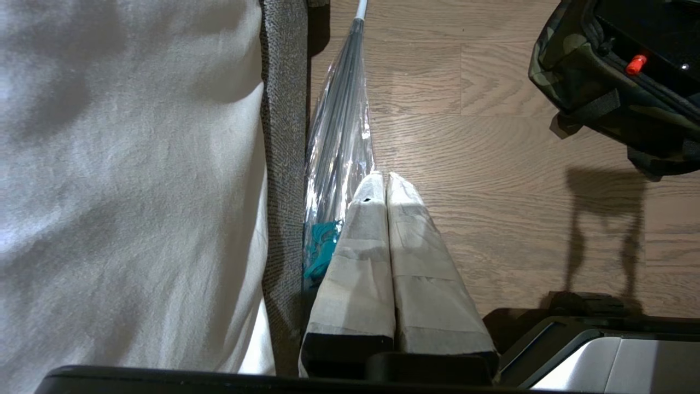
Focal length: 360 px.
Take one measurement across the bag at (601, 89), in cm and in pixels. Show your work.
True span ~ 32.6 cm
Edge pixels: (541, 32), (689, 171)
Span in pixels = sqrt((689 - 541)**2 + (171 - 32)**2) = 203 px
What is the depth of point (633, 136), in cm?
57.1
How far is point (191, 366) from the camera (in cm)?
16.2
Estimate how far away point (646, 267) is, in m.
0.591
